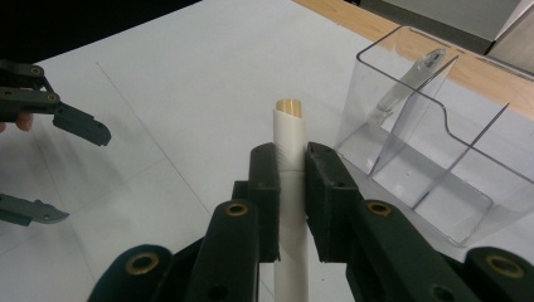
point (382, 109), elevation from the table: 3 inches
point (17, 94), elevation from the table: 3 inches
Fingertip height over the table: 4 inches
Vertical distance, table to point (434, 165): 2 inches
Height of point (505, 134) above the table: 2 inches
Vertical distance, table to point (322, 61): 0 inches
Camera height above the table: 8 inches
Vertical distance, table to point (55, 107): 3 inches
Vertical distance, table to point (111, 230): 0 inches
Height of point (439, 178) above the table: 2 inches
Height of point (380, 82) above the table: 4 inches
